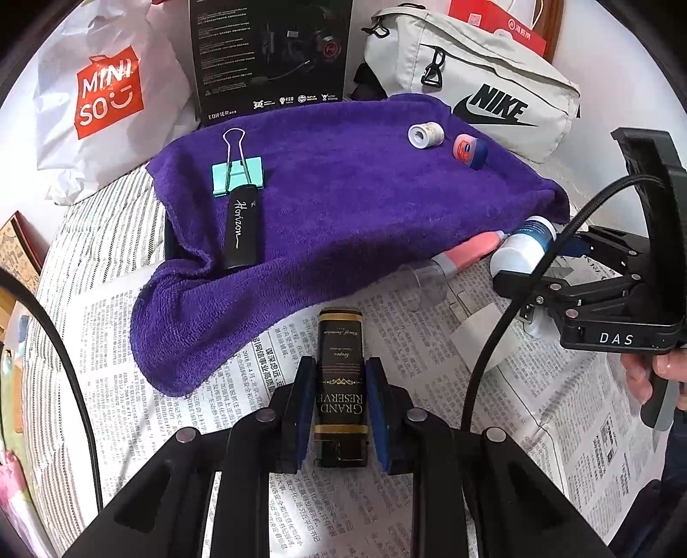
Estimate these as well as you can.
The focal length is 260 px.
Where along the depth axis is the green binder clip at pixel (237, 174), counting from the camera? 18.3 centimetres
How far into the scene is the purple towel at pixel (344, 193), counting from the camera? 19.3 centimetres
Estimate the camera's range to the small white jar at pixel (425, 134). 23.3 centimetres
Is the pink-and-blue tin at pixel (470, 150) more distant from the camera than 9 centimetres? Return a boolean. true
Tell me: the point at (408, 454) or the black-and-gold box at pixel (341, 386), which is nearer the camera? the point at (408, 454)
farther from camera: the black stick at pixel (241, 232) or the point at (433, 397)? the black stick at pixel (241, 232)
